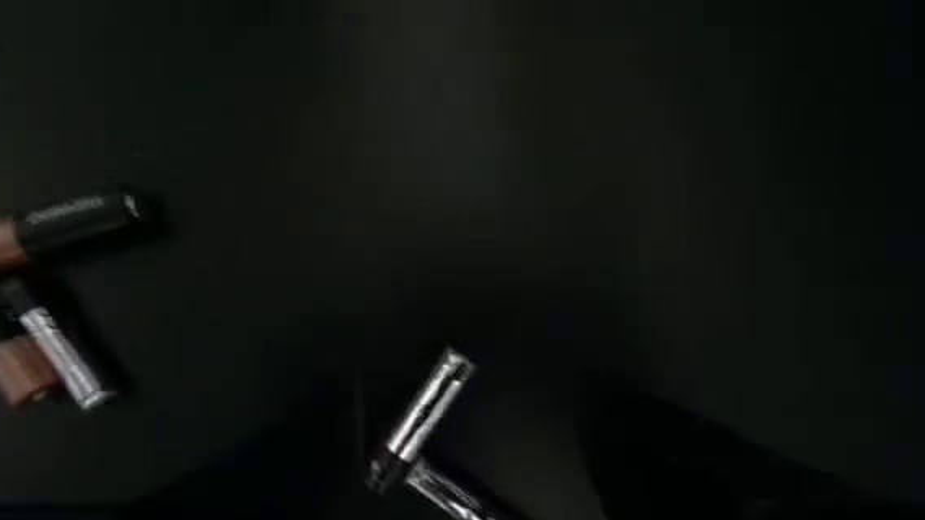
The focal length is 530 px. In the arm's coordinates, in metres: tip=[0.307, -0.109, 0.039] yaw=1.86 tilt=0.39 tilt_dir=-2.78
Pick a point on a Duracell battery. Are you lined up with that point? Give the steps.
Duracell battery: pixel (13, 361)
Where the gripper would land: (462, 372)
Offset right in the image ~ -0.122 m
Offset up in the image ~ 0.004 m
Image right, in the arm's axes = (cos(yaw), sin(yaw)) = (cos(1.86), sin(1.86)) = (-0.285, 0.958)
Image up, in the arm's axes = (-sin(yaw), cos(yaw)) = (-0.958, -0.285)
Move = offset right * image right + offset up * image up = -0.122 * (-0.285, 0.958) + 0.004 * (-0.958, -0.285) = (0.031, -0.118) m
New position = tip + move = (0.307, -0.109) + (0.031, -0.118) = (0.338, -0.227) m
Length of the move = sqrt(0.031**2 + (-0.118)**2) = 0.122 m
Lined up (within 0.02 m)? 0.122 >= 0.02, so no
